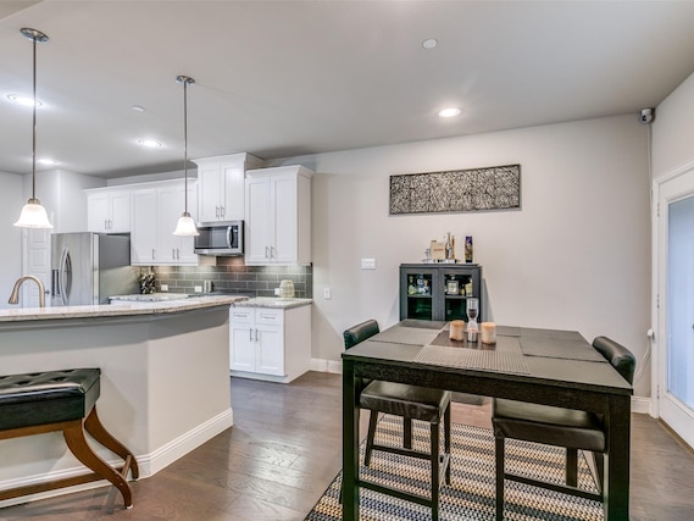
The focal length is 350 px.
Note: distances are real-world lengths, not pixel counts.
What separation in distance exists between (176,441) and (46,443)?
2.31ft

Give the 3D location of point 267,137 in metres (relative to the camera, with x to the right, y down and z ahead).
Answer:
(-0.86, -1.34, 3.85)

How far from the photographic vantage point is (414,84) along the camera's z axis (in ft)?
8.81

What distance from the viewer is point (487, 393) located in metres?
1.59

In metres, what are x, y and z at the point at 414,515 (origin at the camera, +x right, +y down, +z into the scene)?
(0.36, 1.36, 1.88)

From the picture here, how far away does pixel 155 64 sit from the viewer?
2424 mm

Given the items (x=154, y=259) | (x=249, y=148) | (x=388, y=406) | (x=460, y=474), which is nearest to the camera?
(x=388, y=406)

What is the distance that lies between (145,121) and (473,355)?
3.57 meters

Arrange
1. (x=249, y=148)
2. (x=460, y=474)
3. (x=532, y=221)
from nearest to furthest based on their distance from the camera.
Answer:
1. (x=460, y=474)
2. (x=532, y=221)
3. (x=249, y=148)

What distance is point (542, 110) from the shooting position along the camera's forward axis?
3.12 meters

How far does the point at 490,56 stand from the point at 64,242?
215 inches

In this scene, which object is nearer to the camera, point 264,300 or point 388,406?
point 388,406

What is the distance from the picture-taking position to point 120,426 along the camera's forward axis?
2225mm

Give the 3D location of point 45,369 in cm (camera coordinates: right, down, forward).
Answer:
(-174, 63, 206)

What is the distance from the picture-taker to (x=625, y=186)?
322 cm

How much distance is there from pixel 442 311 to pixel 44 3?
3.50 metres

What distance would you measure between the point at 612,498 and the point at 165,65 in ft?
11.2

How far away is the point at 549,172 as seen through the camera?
3457mm

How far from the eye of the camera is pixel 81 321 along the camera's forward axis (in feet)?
6.85

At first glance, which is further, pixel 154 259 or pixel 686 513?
pixel 154 259

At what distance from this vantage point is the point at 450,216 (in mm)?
3814

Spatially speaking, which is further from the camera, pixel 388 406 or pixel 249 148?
pixel 249 148

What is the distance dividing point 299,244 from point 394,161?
146cm
